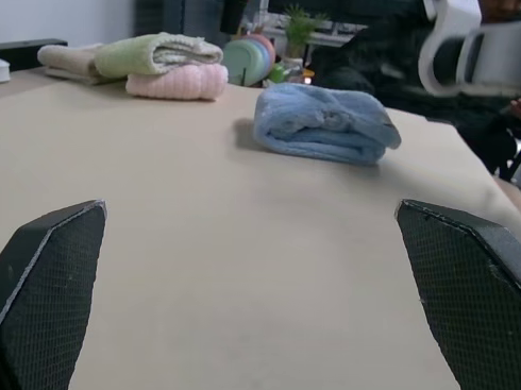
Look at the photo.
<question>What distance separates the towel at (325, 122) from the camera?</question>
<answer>43.5 centimetres</answer>
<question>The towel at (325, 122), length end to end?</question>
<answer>15.1 centimetres</answer>
